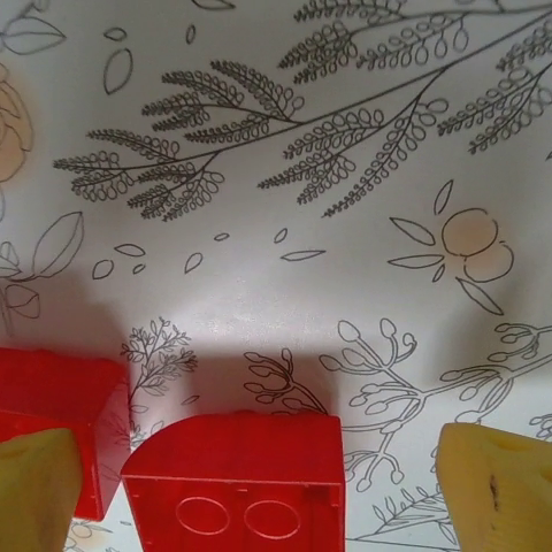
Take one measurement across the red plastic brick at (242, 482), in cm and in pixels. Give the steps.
Real span ≈ 4.7 cm
Edge pixels: (124, 482), (344, 482)
Apparent span = 344 − 124 = 220 px
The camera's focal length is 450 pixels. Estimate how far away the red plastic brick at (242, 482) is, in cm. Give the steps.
Depth = focal length × real span ÷ apparent span = 450 × 4.7 ÷ 220 = 9.6 cm
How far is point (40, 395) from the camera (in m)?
0.098
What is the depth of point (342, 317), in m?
0.100
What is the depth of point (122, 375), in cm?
11.0
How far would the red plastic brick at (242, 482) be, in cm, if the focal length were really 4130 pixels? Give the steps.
Depth = focal length × real span ÷ apparent span = 4130 × 4.7 ÷ 220 = 88.2 cm
